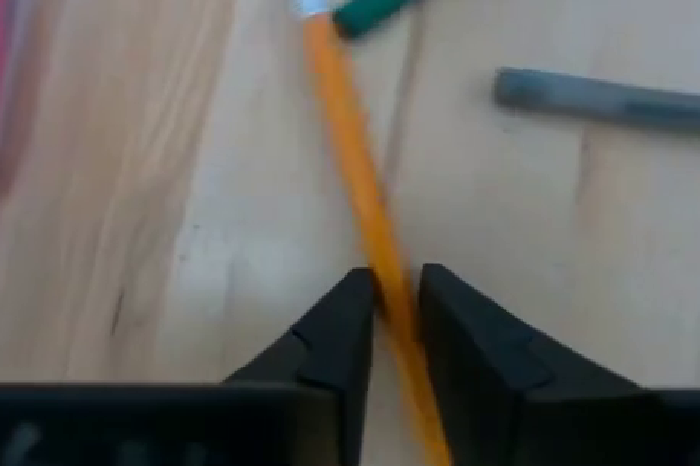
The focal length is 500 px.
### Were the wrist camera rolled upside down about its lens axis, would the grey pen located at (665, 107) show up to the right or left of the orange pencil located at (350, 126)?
left

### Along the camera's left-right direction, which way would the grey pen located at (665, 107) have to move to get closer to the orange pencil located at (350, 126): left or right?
left

